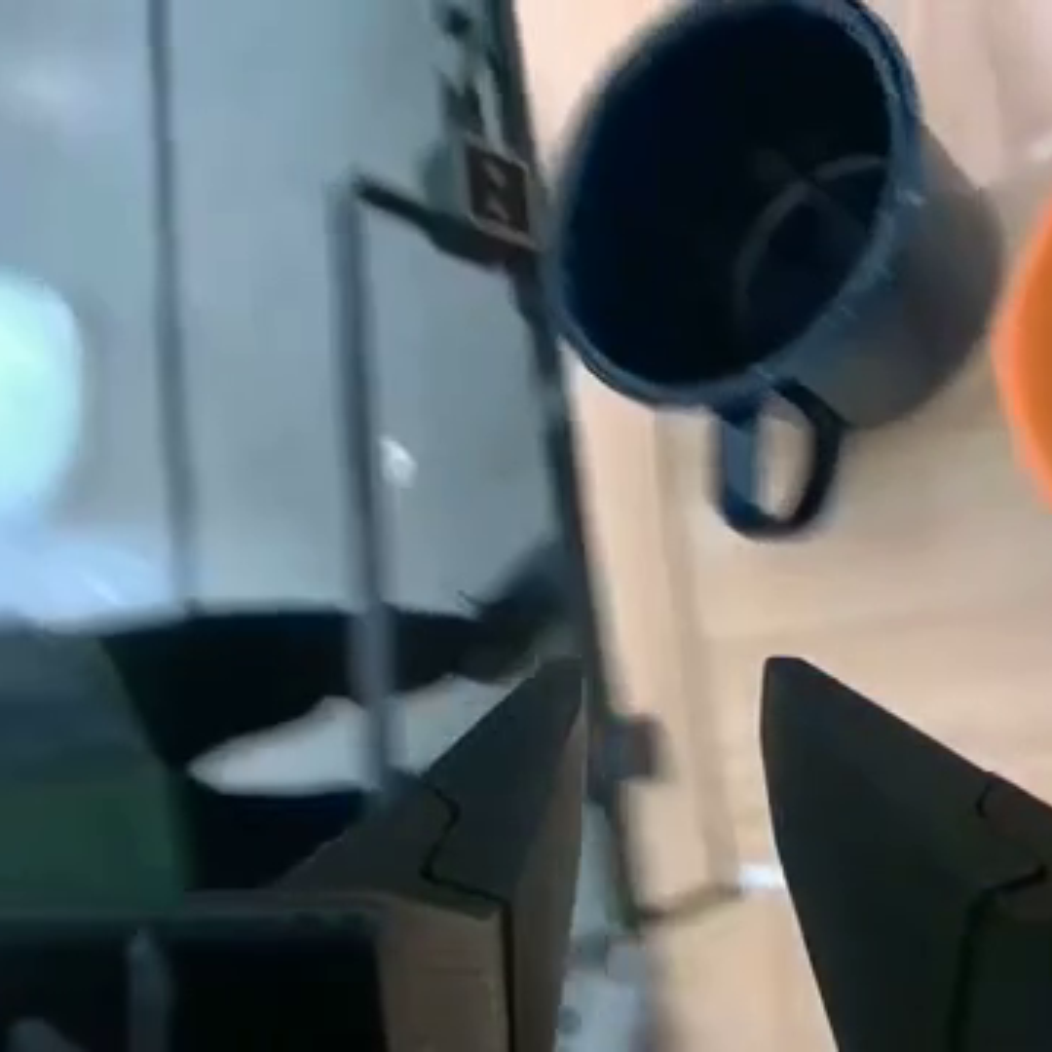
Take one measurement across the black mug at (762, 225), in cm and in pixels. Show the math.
Real span ≈ 12.1 cm
Opposite edges: (620, 68), (922, 401)
Apparent span = √((922 − 620)² + (401 − 68)²) = 450 px
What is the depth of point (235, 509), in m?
2.06
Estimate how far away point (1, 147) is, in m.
3.03
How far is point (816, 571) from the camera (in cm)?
29.3
